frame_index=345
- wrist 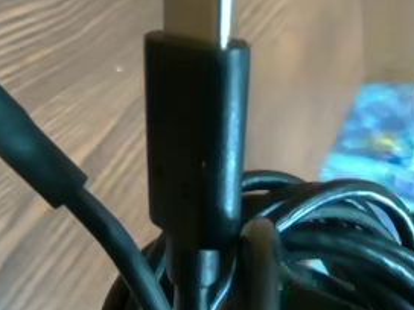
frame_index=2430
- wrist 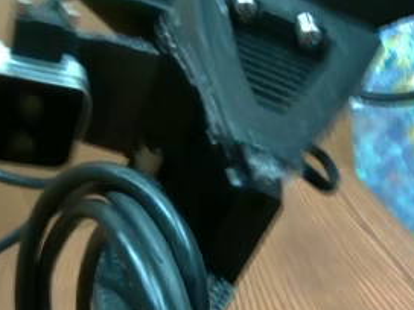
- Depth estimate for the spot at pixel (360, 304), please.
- 579 millimetres
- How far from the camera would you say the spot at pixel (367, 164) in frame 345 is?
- 976 millimetres
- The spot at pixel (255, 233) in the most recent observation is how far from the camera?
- 203 millimetres
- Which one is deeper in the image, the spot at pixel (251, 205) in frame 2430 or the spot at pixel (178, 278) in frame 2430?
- The spot at pixel (251, 205) in frame 2430
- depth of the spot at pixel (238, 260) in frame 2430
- 210 millimetres
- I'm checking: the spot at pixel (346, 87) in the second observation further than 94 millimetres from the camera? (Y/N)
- Y
